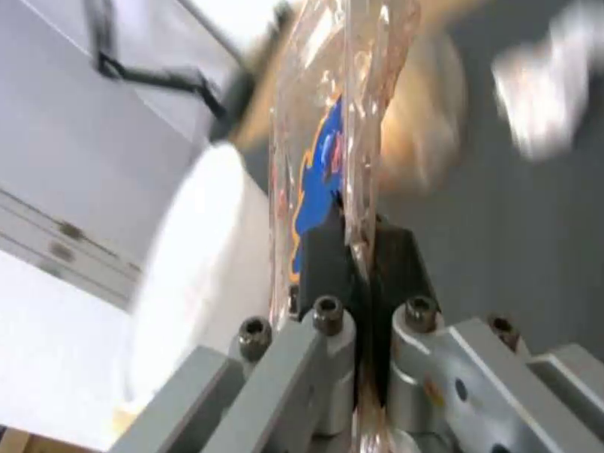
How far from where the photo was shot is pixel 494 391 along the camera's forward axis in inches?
2.65

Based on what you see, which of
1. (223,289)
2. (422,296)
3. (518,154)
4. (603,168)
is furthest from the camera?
(223,289)

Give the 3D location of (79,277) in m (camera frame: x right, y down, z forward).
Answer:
(-0.565, 0.098, 0.954)

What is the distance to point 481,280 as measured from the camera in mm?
219

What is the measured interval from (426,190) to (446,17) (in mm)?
137

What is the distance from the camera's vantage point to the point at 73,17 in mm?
1000

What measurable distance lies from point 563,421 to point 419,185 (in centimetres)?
23.1

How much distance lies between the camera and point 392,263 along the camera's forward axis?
0.11 m

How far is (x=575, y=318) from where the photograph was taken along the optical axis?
17.6 cm

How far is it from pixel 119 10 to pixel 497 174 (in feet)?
3.09

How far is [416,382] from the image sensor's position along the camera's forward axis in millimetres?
89

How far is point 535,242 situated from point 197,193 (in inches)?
14.64

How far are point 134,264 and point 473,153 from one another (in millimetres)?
988

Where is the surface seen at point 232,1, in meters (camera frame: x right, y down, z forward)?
(-0.159, -0.387, 0.842)

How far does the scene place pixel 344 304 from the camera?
97 millimetres

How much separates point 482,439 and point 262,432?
4.5 cm

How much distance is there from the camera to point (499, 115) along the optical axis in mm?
247

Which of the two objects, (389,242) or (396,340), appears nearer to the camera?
(396,340)

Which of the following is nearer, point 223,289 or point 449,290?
point 449,290

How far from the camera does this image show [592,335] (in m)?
0.17

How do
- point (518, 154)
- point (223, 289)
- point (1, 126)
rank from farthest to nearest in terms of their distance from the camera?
1. point (1, 126)
2. point (223, 289)
3. point (518, 154)

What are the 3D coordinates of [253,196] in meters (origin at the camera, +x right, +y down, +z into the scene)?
(-0.047, -0.023, 0.366)

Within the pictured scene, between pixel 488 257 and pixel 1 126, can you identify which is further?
pixel 1 126
